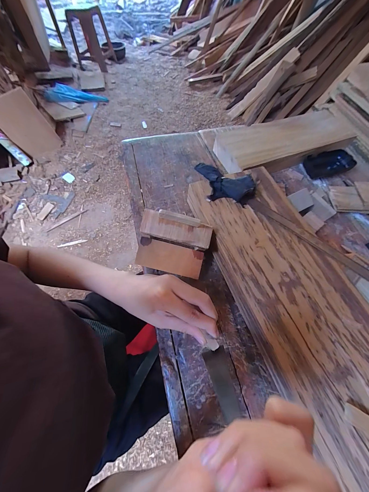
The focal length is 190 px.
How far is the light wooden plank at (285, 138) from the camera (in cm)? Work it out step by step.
Edge pixels: (215, 156), (354, 128)
Physical span: about 30.7 cm
Apparent span = sqrt((354 - 215)^2 + (156 - 128)^2) = 142 px
Depth = focal length * physical span / apparent span = 190 * 30.7 / 142 = 41.1 cm
